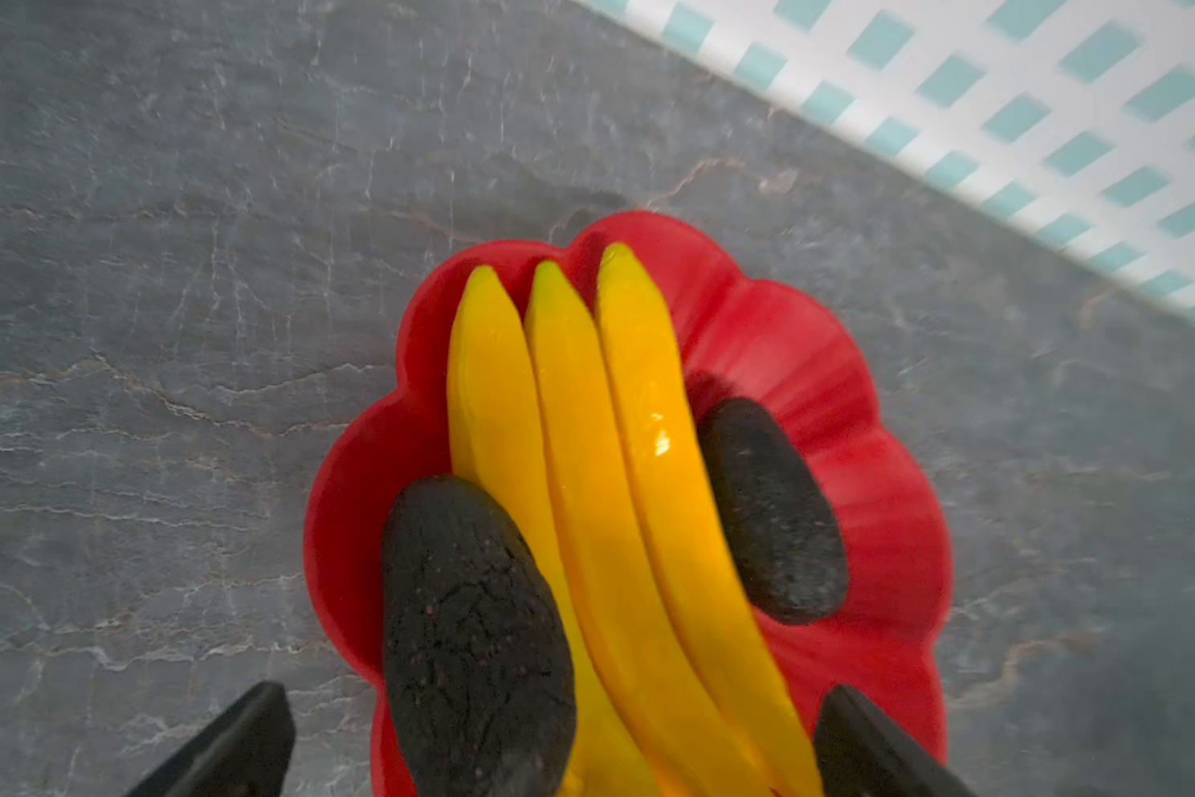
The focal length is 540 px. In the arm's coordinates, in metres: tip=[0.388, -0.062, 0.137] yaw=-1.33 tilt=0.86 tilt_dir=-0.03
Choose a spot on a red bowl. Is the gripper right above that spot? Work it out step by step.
Red bowl: at (767, 348)
Where the gripper would land: (492, 693)
Gap right in the picture ≈ 0.140 m
Gap up in the picture ≈ 0.130 m
Picture right, in the arm's axes = (cos(yaw), sin(yaw)) = (cos(-1.33), sin(-1.33)) = (0.238, -0.971)
Picture up, in the arm's axes = (-sin(yaw), cos(yaw)) = (0.971, 0.238)
Move = gap right × picture right + gap up × picture up = 0.140 × (0.238, -0.971) + 0.130 × (0.971, 0.238) = (0.160, -0.105) m
Target = tip + move = (0.388, -0.062) + (0.160, -0.105) = (0.548, -0.167) m
Length of the move = √(0.160² + (-0.105)²) = 0.191 m
Lined up (within 0.02 m)? 0.191 ≥ 0.02, so no
